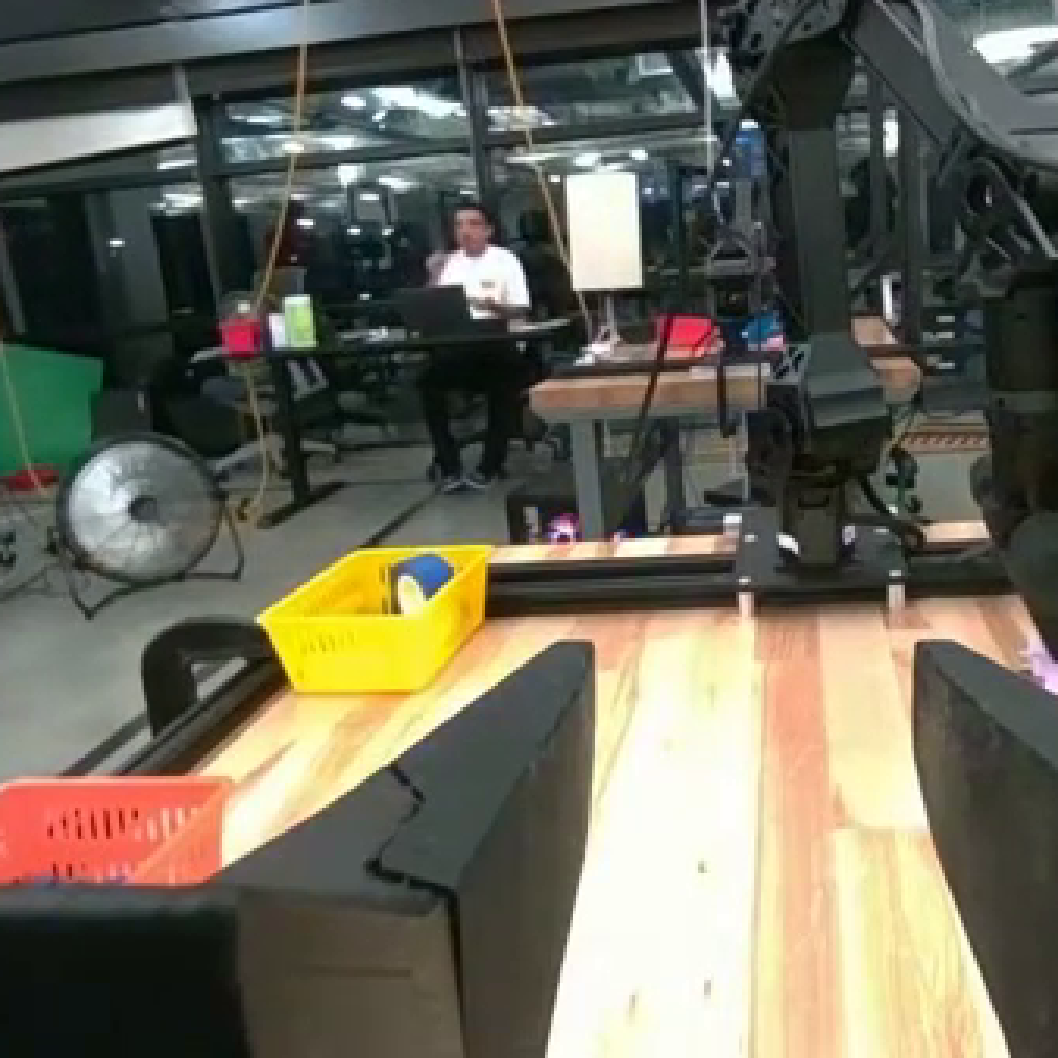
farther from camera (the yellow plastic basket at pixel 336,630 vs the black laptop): the black laptop
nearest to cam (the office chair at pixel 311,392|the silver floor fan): the silver floor fan
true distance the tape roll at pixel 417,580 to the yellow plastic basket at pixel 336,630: 9cm
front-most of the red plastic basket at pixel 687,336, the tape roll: the tape roll
